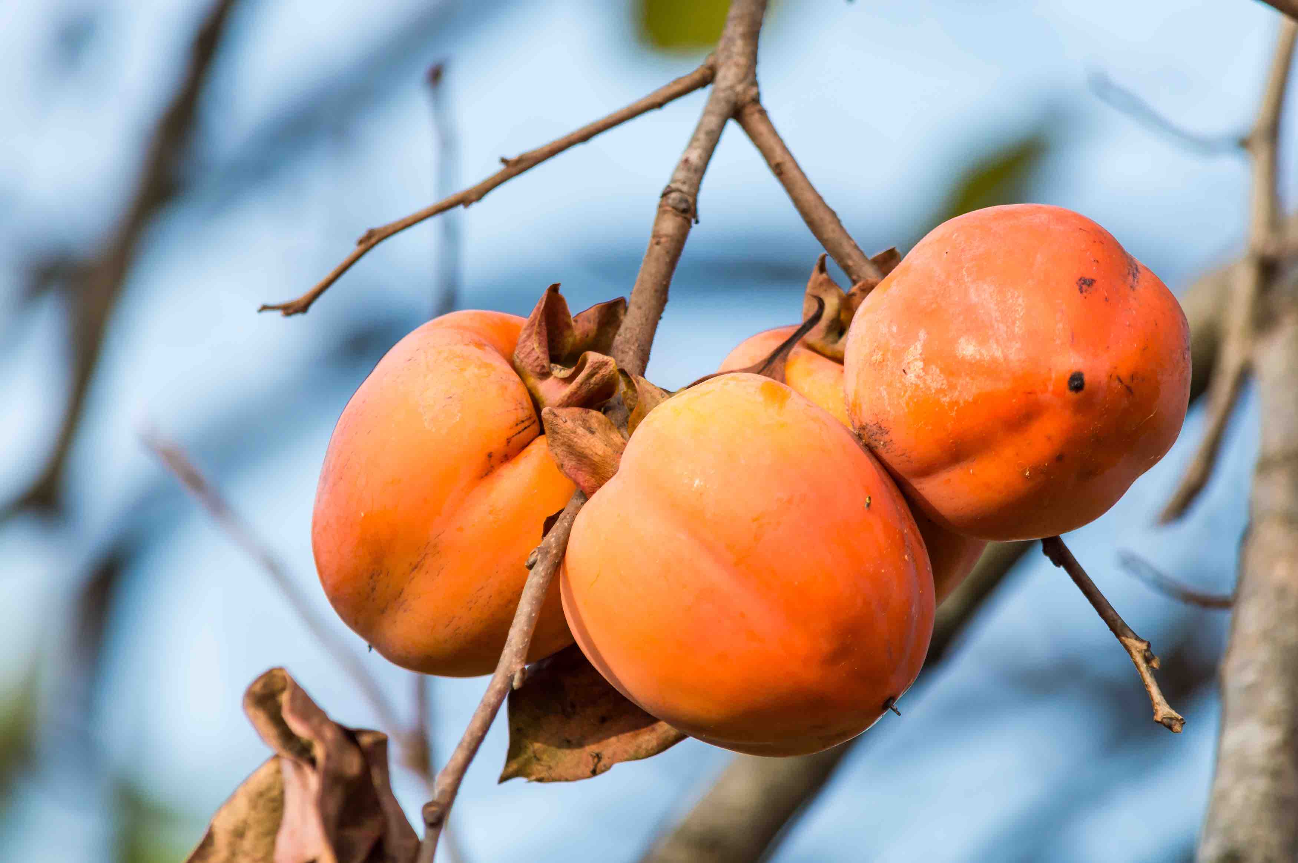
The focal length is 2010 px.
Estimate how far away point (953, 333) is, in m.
0.351
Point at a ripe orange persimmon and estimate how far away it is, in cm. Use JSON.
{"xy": [448, 488], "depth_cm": 38.2}
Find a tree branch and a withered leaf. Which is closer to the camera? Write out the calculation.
Tree branch: at (498, 178), depth ~ 43.1 cm
Withered leaf: at (576, 723), depth ~ 39.0 cm
Depths: 39.0 < 43.1
Answer: withered leaf
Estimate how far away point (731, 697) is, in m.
0.341
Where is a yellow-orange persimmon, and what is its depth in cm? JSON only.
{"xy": [750, 574], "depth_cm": 34.0}
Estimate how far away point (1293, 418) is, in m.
0.577
